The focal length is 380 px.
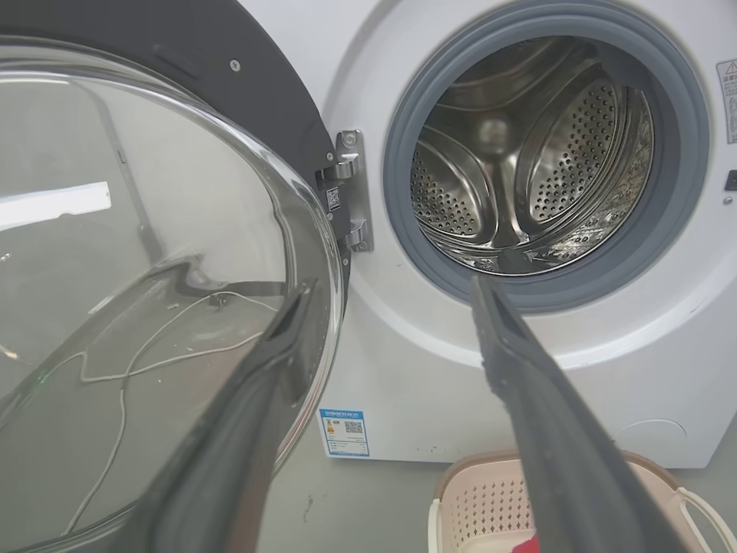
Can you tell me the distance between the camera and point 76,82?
190mm

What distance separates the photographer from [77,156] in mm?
210

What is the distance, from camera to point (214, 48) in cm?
25.6

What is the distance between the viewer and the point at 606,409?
0.499 meters

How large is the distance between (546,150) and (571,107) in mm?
91

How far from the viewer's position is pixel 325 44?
1.162 feet

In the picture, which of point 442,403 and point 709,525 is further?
point 442,403

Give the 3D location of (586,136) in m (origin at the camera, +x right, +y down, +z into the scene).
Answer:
(0.423, -0.273, 0.682)

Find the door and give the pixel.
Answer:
(108, 230)

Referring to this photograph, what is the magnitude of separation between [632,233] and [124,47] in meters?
0.507

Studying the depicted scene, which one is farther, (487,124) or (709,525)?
(487,124)

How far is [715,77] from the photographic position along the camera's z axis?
31.1 centimetres

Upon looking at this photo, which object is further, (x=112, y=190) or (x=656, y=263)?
(x=656, y=263)

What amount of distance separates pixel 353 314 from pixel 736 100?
474 mm

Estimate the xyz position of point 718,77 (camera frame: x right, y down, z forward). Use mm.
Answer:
(333, -190, 311)

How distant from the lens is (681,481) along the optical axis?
0.551 meters

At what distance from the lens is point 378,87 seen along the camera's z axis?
38.5 cm

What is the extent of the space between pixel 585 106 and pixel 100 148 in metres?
0.761
